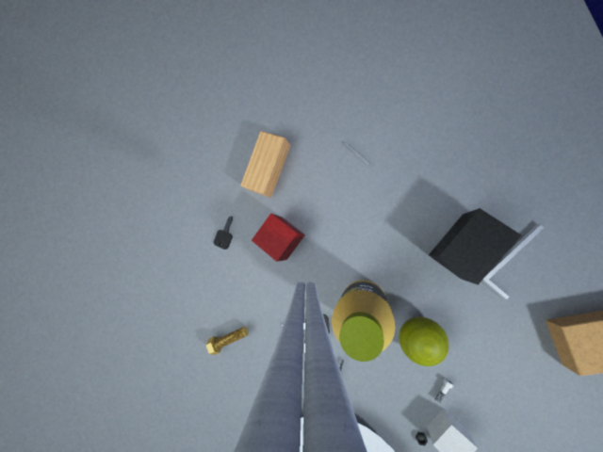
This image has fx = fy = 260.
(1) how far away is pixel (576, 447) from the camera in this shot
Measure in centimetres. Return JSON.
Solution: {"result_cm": 23.7}
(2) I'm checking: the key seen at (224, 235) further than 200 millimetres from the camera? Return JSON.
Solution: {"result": true}
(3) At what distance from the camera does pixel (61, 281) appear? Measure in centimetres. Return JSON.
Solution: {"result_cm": 40.9}
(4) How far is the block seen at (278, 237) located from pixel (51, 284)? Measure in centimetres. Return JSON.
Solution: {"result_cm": 40.2}
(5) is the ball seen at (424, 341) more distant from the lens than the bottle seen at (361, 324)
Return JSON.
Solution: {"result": true}
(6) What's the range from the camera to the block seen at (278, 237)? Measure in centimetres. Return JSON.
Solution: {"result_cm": 28.4}
